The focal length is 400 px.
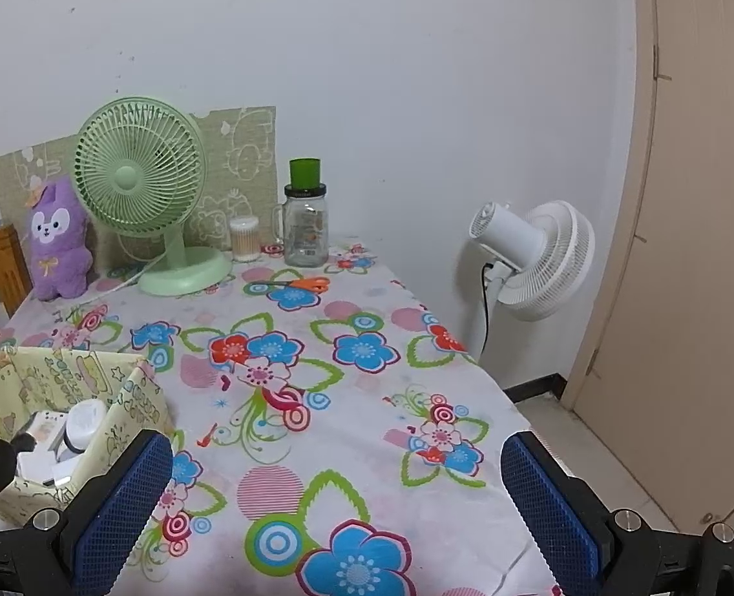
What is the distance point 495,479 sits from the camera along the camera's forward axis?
31.7 cm

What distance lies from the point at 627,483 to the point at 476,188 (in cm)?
112.9

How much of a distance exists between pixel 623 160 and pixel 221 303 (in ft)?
4.024

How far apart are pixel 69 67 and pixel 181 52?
222mm

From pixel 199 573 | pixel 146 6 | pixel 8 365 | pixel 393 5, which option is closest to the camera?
pixel 199 573

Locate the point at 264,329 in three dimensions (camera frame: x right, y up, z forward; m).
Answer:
(-0.136, -0.042, 0.518)

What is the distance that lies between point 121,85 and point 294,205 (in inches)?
16.22

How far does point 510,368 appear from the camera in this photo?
1.289 m

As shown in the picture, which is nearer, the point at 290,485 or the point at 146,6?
the point at 290,485

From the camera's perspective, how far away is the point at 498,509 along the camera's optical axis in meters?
0.288

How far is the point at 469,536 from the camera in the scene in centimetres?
26.8

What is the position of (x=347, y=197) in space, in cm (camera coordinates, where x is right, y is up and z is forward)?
(-4.0, 21.1, 81.9)

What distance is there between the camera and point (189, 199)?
519mm

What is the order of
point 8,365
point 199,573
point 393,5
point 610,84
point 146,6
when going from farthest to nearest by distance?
point 610,84
point 393,5
point 146,6
point 8,365
point 199,573

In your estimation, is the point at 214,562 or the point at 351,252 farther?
the point at 351,252

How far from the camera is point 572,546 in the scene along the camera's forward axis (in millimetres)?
65

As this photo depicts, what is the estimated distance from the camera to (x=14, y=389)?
288 mm

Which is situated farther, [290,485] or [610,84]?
[610,84]

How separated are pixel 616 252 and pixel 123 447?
1.355m

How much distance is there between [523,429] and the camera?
0.376 metres

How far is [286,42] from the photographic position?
0.626 m

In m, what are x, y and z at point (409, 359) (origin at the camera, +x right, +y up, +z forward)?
(0.052, -0.074, 0.475)

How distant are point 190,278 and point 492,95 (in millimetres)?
762
